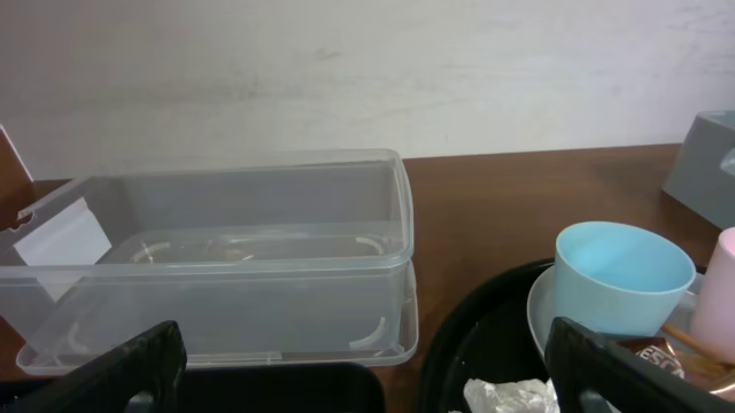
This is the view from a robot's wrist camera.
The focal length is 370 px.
Estimate the camera's range to pixel (273, 378). I need it in cm. Return JSON.
Answer:
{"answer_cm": 24.3}
Is it pixel (447, 277) or pixel (528, 392) that's closer to the camera? Return JSON.
Answer:
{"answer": "pixel (528, 392)"}
How far away does pixel (617, 64) sit from the point where this was shot (cm)? Return JSON.
Answer:
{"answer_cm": 57.0}
How much distance separates the camera from pixel (253, 194) (cm)? Return JSON.
Answer:
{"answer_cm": 42.4}
how about pixel (358, 246), is it farther than 20 centimeters from the camera
Return JSON.
Answer:
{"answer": true}
At what distance from the camera does pixel (703, 145) appear (cm)? Return JSON.
Answer:
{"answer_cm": 43.7}
